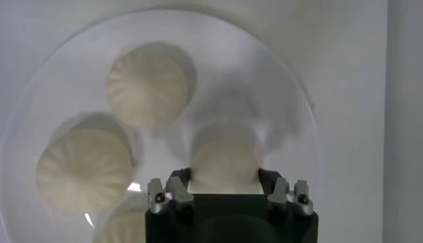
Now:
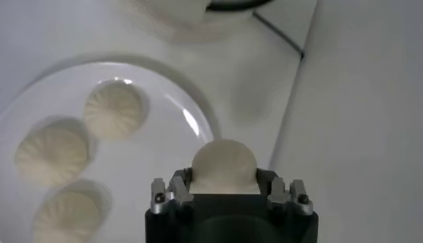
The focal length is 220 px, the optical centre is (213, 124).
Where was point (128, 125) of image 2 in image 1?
[173, 101]
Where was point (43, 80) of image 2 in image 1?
[43, 66]
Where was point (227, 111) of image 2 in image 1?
[305, 50]
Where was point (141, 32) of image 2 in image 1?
out of view
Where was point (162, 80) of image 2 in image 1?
[204, 24]
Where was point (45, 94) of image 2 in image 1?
[52, 86]
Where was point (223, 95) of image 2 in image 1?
[294, 28]
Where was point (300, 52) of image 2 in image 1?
out of view
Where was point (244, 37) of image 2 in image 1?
out of view
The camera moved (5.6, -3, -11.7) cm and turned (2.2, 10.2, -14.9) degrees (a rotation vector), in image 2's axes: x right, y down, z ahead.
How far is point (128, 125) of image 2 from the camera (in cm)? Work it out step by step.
Match in image 1: (173, 101)
Lens distortion: small
Corrected for the turn = (173, 101) rotated by (-2.2, -10.2, 14.9) degrees = (138, 93)
Shift in y = 93 - 125 = -32 px
Pixels from centre = 93 - 124 = -31 px
Depth = (focal length · move down - pixels from centre · move ahead) / shift = (220 · (-3) - (-31) · (-11.7)) / (-32) = (-660 - 362.7) / (-32) = -1022.7 / (-32) = 32.0 cm
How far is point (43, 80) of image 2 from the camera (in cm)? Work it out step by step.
Match in image 1: (43, 66)
Lens distortion: small
Corrected for the turn = (43, 66) rotated by (-2.2, -10.2, 14.9) degrees = (-2, 12)
Shift in y = 12 - 80 = -68 px
Pixels from centre = 12 - 124 = -112 px
Depth = (focal length · move down - pixels from centre · move ahead) / shift = (220 · (-3) - (-112) · (-11.7)) / (-68) = (-660 - 1310.4) / (-68) = -1970.4 / (-68) = 29.0 cm
